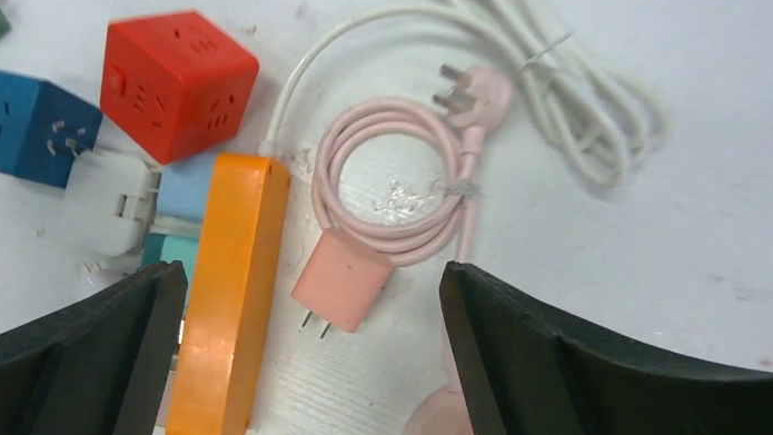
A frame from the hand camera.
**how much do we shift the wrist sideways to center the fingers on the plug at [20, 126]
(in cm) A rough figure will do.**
For the plug at [20, 126]: 17 cm left.

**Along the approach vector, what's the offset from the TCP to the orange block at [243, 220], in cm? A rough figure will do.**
Around 8 cm forward.

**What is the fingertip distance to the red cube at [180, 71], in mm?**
Close to 140 mm.

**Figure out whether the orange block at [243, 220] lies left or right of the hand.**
Left, I think.

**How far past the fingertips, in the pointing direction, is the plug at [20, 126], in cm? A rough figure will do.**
The plug at [20, 126]: 13 cm.

